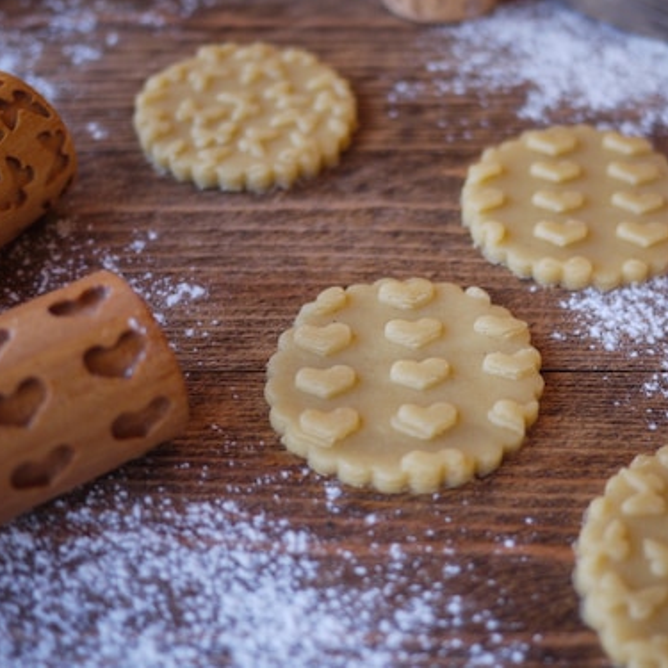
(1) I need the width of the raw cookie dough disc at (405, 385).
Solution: About 6.5 cm
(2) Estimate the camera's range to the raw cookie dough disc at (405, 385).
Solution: About 39.6 cm
